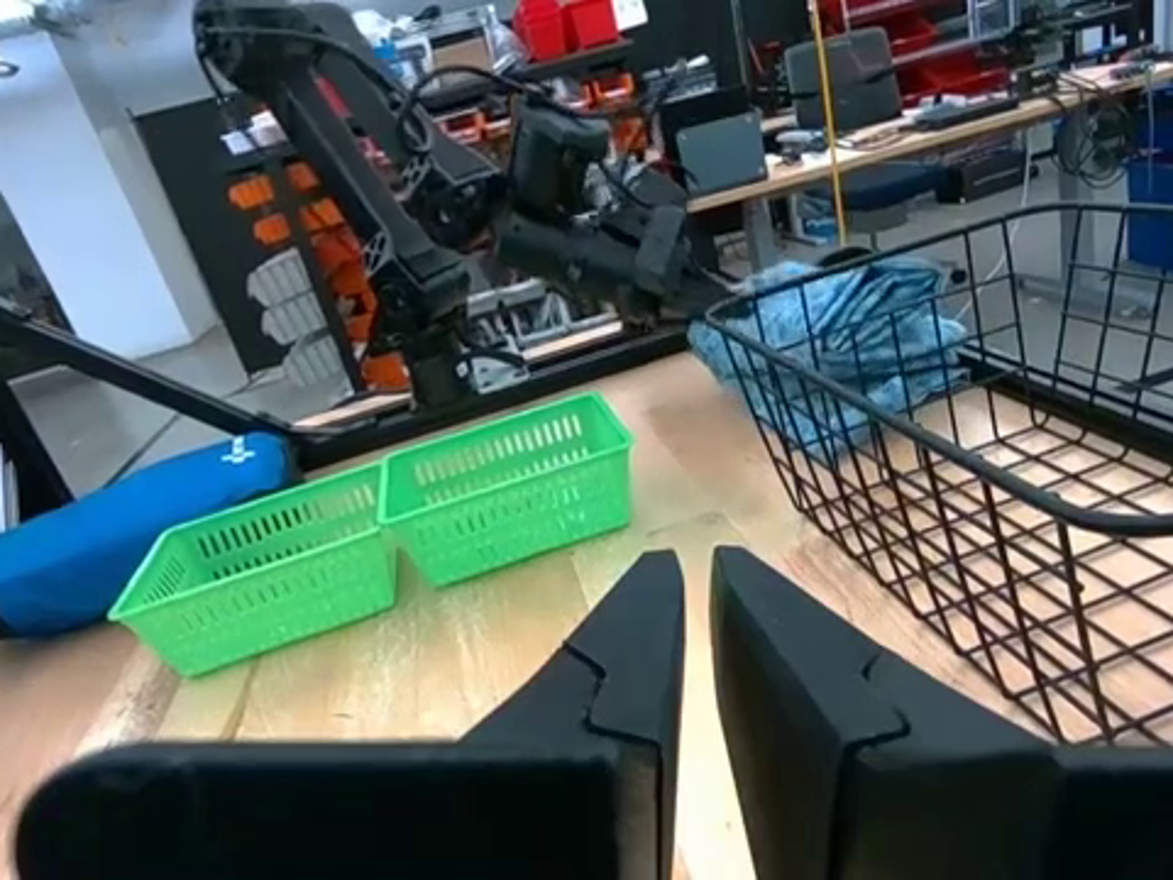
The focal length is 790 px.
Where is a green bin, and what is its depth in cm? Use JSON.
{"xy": [502, 490], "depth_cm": 44.1}
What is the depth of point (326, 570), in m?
0.435
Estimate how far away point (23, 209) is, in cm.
429.5
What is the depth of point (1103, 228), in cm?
303.2
